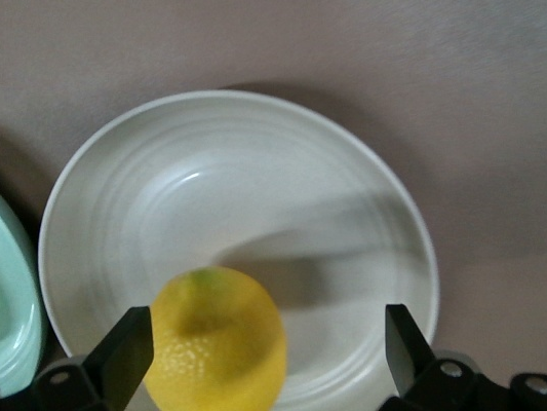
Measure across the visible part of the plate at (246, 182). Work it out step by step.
True span ≈ 18.8 cm
Edge pixels: (51, 193), (438, 297)
Span in the image = √((438 - 51)² + (297 - 193)²) = 401 px
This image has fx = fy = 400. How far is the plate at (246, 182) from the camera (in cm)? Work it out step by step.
Distance = focal length × true span / span in the image = 400 × 18.8 / 401 = 18.8 cm
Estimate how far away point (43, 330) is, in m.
0.22
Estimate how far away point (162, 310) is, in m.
0.17
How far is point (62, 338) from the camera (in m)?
0.21
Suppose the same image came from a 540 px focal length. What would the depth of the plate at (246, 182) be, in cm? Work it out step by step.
Distance = focal length × true span / span in the image = 540 × 18.8 / 401 = 25.3 cm
